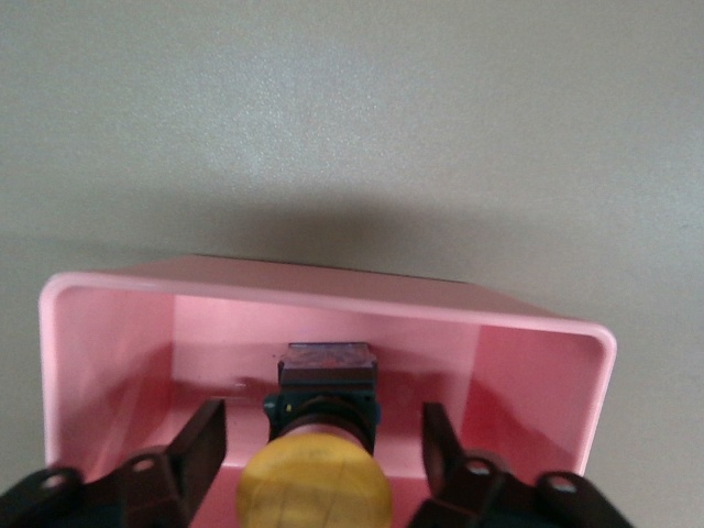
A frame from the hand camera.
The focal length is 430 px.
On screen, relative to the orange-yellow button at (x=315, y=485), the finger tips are higher.
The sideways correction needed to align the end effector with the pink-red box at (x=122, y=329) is 6 cm left.
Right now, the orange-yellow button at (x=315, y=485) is 6 cm from the gripper tips.
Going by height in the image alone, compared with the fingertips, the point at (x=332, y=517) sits lower.
